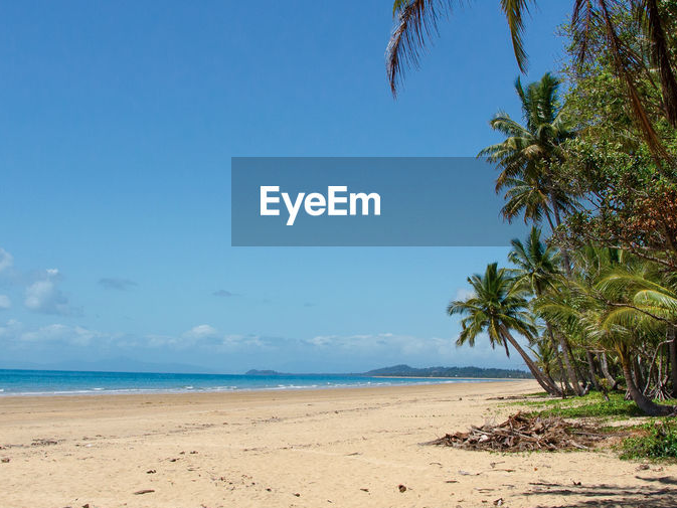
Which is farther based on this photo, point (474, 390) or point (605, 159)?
point (474, 390)

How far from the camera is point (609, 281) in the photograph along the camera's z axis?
1407 centimetres

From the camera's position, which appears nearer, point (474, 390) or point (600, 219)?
point (600, 219)

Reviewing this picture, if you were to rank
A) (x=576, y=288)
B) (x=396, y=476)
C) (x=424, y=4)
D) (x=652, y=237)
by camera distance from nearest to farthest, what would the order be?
(x=424, y=4)
(x=396, y=476)
(x=652, y=237)
(x=576, y=288)

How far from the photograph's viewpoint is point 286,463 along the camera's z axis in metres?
10.8

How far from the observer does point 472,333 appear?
1546 inches

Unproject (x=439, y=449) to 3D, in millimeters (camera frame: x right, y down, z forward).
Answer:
(1663, 3154, 11984)

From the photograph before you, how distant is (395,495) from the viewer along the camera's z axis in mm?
8045

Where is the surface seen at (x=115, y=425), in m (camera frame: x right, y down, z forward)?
(-5.59, 4.31, 19.80)

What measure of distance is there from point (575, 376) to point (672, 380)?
713 cm

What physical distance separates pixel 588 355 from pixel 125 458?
65.7 ft

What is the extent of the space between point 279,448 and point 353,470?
3.12 metres

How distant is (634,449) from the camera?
1076cm

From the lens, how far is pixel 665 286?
46.8ft

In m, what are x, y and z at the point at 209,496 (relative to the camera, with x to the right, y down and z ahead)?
(-1.33, 2.55, 8.16)

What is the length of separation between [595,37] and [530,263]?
25854mm

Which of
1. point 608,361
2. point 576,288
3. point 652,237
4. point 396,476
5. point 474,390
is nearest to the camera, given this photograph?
point 396,476

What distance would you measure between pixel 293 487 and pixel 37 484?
292 cm

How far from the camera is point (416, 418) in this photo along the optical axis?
2037cm

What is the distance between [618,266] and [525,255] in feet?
58.7

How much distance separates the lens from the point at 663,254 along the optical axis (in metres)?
11.8

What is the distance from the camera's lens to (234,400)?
1472 inches

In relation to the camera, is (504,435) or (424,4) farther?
(504,435)
